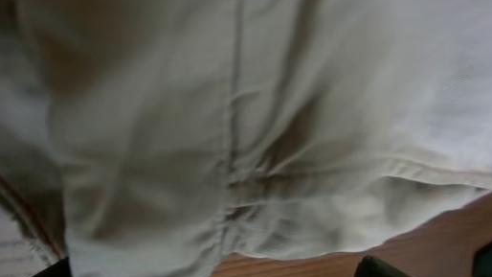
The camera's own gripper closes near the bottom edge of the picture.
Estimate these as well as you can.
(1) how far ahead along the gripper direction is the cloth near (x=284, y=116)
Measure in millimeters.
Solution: 35 mm
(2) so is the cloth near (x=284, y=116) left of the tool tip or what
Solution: no
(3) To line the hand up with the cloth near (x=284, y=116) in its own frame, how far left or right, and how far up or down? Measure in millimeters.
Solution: right by 20 mm, then up by 36 mm
